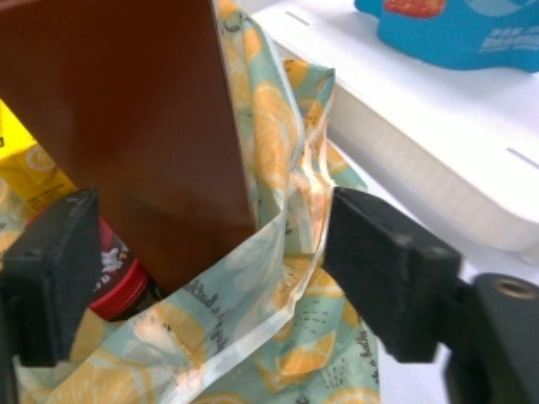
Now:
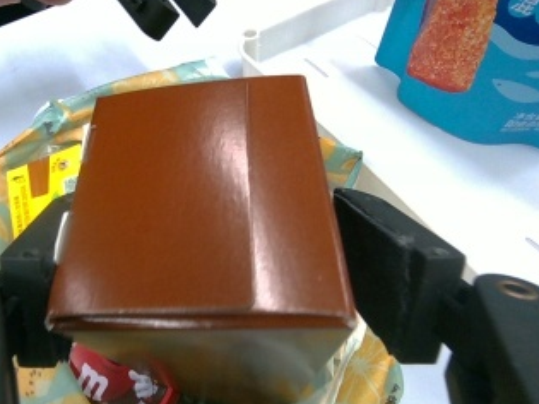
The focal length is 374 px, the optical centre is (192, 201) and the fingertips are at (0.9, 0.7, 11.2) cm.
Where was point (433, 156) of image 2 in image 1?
[415, 85]
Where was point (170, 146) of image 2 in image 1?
out of view
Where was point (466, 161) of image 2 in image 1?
[449, 88]
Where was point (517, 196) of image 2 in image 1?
[500, 114]
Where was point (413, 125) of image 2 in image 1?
[395, 62]
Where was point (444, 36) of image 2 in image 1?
out of view
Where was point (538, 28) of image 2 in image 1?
out of view
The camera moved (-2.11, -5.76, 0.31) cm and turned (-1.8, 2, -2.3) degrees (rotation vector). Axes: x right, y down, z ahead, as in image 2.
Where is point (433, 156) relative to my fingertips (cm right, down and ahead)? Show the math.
Same point in image 1: (415, 85)
Lens distortion: small
Corrected for the turn = (415, 85) rotated by (1.8, -2, 2.3) degrees = (404, 83)
Shift in y = 83 - 156 = -73 px
Pixels from centre = 83 - 201 = -118 px
Depth = (focal length * move down - pixels from centre * move ahead) / shift = (374 * (-5.76) - (-118) * 0.31) / (-73) = (-2154.24 - (-36.58)) / (-73) = -2117.66 / (-73) = 29.0 cm
Right of the camera ≈ 18.9 cm
Down from the camera ≈ -3.5 cm
From the fingertips = (right, down, depth) - fingertips = (18.9, -3.5, 29.0) - (0.9, 0.7, 11.2) = (18.0, -4.2, 17.8) cm
Would closing now pinch that exact spot? no
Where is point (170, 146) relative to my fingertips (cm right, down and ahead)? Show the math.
Same point in image 1: out of view, so can't triangulate
Depth by eye ≈ 8.5 cm
Right of the camera = (x - centre x) * depth / focal length = (170 - 192) * 8.5 / 374 = -0.5 cm
Down from the camera = (y - centre y) * depth / focal length = (146 - 201) * 8.5 / 374 = -1.2 cm
From the fingertips = (right, down, depth) - fingertips = (-0.5, -1.2, 8.5) - (0.9, 0.7, 11.2) = (-1.4, -1.9, -2.7) cm
Would closing now pinch that exact spot? no
